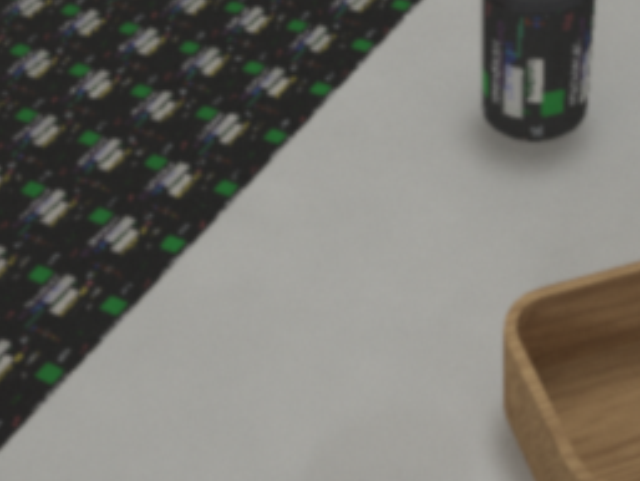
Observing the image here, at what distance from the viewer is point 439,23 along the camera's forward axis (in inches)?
35.17

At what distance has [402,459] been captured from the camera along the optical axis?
1.989 feet

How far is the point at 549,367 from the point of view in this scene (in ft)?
2.09

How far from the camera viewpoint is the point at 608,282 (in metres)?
0.60

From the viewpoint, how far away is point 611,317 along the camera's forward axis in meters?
0.62

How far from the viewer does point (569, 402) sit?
61.6 centimetres

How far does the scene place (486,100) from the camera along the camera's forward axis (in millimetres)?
784

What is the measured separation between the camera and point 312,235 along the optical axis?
2.427 ft

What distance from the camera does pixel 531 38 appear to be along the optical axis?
28.33 inches
